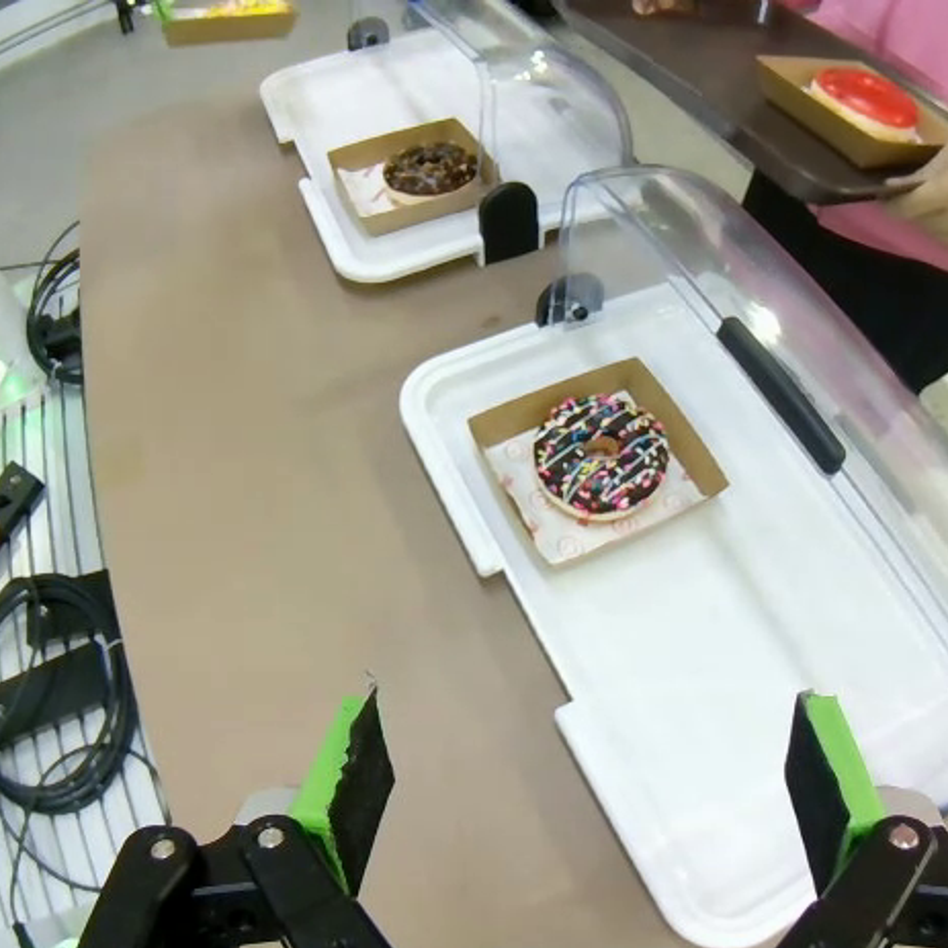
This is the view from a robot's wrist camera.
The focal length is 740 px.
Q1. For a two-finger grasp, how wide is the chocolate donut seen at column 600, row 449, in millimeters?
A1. 92

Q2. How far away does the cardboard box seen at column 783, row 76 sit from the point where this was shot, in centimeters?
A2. 48.5

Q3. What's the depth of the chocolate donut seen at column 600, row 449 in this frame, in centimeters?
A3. 50.4

